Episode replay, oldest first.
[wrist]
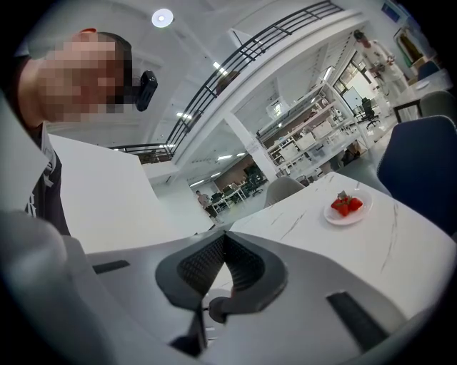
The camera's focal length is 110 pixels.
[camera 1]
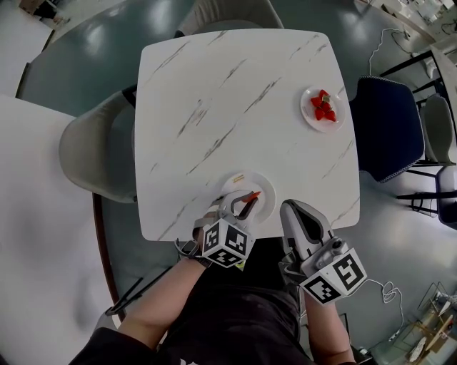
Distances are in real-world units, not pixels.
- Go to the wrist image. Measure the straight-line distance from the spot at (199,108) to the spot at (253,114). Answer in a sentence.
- Going straight from the spot at (199,108) to the spot at (253,114) covers 5.8 ft.
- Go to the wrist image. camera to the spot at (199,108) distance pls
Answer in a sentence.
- The camera sees the spot at (199,108) at a depth of 8.9 ft.
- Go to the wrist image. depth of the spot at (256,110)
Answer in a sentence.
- The z-distance from the camera to the spot at (256,110) is 10.1 ft.
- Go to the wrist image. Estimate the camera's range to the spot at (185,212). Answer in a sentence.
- The spot at (185,212) has a depth from the camera of 13.4 ft.
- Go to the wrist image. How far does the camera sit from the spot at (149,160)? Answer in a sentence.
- The spot at (149,160) has a depth from the camera of 10.6 ft.
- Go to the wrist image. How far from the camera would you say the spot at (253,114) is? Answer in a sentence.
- The range from the camera to the spot at (253,114) is 10.6 ft.
